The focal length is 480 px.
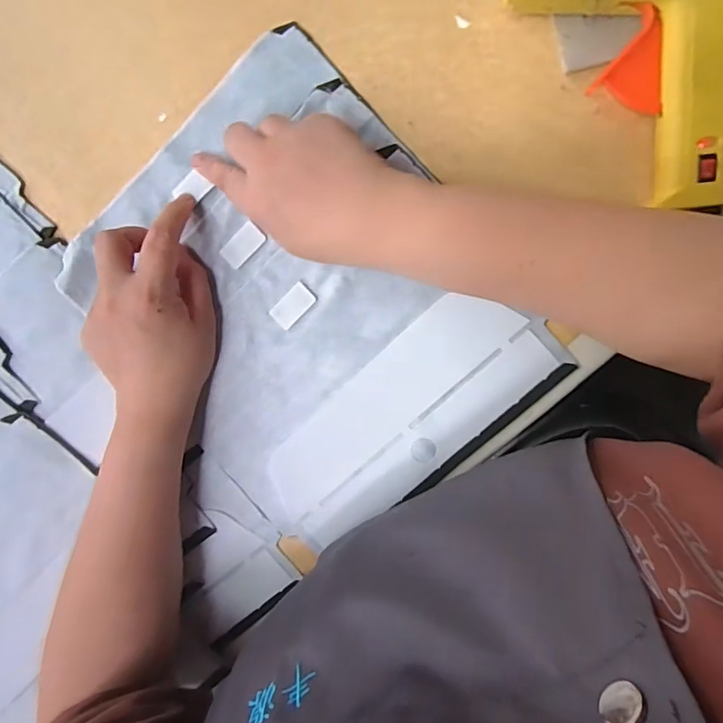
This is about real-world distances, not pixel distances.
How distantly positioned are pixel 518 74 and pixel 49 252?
0.354 m

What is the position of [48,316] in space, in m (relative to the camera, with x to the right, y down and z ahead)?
(-0.239, -0.034, 0.369)

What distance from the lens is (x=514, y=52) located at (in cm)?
30.5

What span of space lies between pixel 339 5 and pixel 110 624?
0.441 m

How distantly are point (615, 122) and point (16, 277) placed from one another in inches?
17.01

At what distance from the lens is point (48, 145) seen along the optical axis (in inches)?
14.21

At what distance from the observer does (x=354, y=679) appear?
22.5 centimetres

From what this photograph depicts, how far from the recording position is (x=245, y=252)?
1.133 ft

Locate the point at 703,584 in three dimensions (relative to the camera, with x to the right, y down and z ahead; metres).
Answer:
(0.117, 0.076, 0.165)

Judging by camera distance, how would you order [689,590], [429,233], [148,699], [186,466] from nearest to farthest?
[689,590] < [429,233] < [148,699] < [186,466]

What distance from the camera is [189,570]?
38.0cm

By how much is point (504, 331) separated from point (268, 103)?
0.738 feet

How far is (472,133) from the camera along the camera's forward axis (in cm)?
31.9

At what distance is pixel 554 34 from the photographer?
0.975 ft

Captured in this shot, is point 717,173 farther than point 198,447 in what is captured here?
No

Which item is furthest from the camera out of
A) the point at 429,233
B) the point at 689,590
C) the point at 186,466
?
the point at 186,466

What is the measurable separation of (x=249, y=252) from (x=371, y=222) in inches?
4.53

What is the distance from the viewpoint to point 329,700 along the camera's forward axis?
0.225m

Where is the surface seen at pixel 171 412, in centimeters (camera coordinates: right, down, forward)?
(-13.0, 3.5, 33.1)

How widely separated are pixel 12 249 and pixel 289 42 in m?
0.251

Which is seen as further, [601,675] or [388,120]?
[388,120]

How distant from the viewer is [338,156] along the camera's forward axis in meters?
0.271

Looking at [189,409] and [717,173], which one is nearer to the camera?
[717,173]
